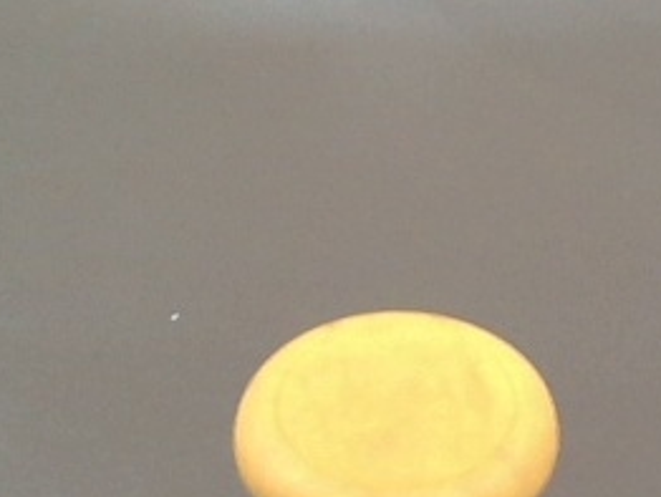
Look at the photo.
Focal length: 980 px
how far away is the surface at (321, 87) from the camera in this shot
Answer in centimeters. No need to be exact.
40
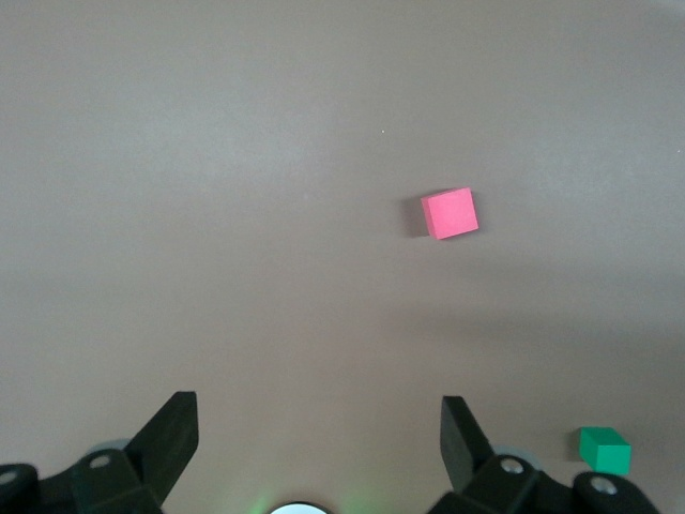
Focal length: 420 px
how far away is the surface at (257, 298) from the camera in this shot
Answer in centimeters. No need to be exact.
66
